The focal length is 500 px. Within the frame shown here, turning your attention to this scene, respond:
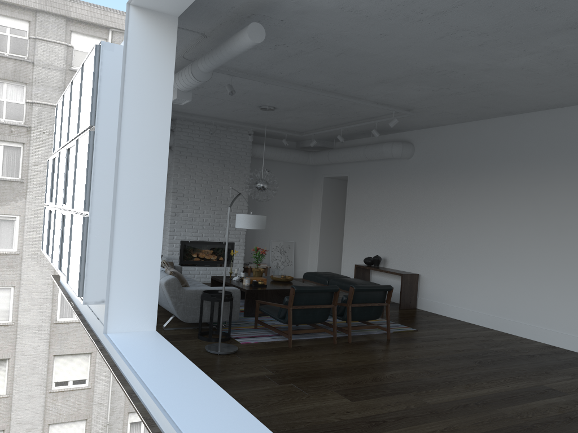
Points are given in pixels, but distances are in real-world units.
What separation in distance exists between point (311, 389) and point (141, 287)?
1.77 metres

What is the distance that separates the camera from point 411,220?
9.18 m

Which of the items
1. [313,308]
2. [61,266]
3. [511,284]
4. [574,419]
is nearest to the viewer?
[574,419]

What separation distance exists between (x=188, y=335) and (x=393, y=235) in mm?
4961

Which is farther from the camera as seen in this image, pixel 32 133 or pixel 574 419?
pixel 32 133

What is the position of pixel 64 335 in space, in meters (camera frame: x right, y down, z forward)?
(-6.66, 3.53, 14.82)

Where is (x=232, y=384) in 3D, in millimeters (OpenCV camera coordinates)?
(-485, 1454, 4318)

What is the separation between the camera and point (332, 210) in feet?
39.1

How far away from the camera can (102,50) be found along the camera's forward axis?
447cm

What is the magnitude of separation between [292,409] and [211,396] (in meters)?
1.62

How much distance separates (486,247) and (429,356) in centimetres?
273

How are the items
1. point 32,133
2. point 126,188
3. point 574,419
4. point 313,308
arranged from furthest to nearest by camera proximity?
point 32,133 → point 313,308 → point 574,419 → point 126,188

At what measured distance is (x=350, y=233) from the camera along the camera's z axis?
10.7 metres

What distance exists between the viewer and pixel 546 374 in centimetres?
531

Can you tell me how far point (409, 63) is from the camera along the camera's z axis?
5402mm

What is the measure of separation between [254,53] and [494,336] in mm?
5004

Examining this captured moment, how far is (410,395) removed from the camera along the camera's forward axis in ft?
14.3

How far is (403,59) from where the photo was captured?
5.28 metres

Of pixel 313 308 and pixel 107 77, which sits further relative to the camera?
pixel 313 308

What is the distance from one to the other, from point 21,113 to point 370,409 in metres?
13.7

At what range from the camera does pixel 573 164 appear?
6.63 meters

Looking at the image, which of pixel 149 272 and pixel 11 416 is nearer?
pixel 149 272

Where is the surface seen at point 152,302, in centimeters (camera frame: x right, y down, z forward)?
(-99, 62, 361)
